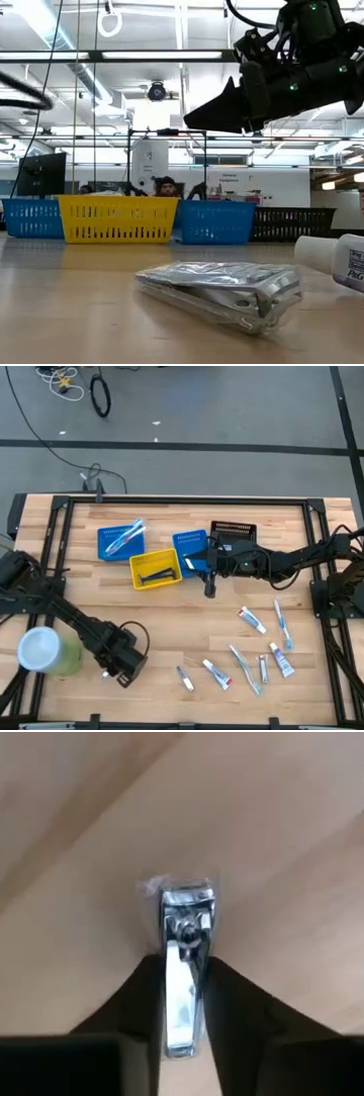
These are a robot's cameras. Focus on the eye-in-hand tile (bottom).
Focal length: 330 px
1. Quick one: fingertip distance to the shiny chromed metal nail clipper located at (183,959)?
Around 8 mm, I'd say.
